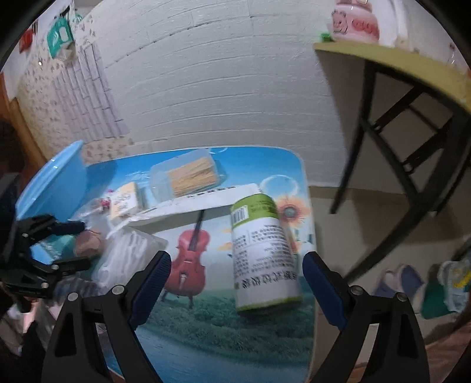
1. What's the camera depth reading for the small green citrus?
This photo doesn't show any small green citrus.
